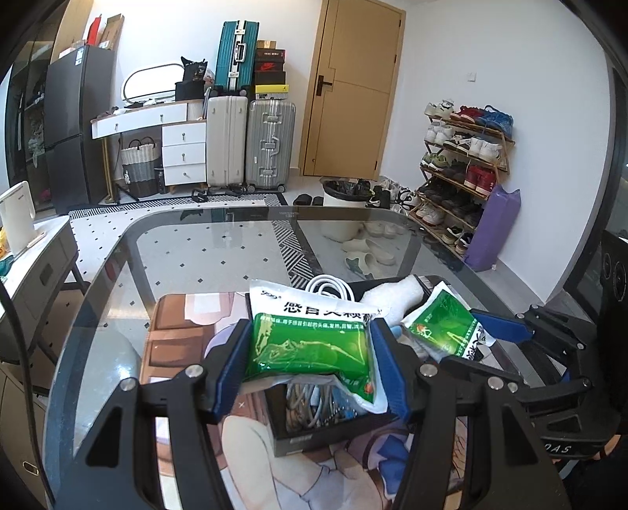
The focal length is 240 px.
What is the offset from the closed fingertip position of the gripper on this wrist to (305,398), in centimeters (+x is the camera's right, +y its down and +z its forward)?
(-0.5, 6.8, 2.9)

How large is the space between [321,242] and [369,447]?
0.36 meters

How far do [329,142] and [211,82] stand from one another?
131.9 cm

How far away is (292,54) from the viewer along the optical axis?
5.210 ft

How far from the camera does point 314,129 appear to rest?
212.6cm

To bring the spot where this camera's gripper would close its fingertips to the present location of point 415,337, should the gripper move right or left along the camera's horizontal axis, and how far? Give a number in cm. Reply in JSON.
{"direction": "right", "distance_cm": 6.2}

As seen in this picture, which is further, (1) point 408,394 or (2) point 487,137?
(2) point 487,137

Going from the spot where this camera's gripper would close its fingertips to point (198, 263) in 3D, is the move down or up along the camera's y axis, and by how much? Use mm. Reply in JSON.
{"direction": "up", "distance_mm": 32}

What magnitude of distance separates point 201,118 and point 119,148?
2.900 ft

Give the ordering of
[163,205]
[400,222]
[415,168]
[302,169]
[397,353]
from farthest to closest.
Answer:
1. [302,169]
2. [415,168]
3. [163,205]
4. [400,222]
5. [397,353]

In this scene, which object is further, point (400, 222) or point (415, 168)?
point (415, 168)

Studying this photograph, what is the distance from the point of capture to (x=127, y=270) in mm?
296

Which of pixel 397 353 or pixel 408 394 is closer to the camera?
pixel 408 394

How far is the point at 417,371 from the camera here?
0.08 meters

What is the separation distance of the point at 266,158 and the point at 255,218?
1.39 meters

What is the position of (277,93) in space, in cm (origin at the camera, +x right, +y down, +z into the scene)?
(-26.8, -128.6, 150.9)

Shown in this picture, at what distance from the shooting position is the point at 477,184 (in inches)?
48.27

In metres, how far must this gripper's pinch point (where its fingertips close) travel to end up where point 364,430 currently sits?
0.11

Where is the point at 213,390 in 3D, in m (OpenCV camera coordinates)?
(-0.034, 0.044, 0.069)

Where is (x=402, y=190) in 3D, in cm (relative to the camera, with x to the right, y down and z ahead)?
(81.1, -63.9, 201.1)

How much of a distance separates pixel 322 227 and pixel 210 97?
1.55m

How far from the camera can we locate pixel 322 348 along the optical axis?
0.11m

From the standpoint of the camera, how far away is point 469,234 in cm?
140.1

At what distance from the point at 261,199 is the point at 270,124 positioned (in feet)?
1.88

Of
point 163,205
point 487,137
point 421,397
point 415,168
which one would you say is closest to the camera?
point 421,397

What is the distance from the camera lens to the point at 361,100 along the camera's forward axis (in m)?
2.04

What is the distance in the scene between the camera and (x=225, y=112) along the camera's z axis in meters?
1.40
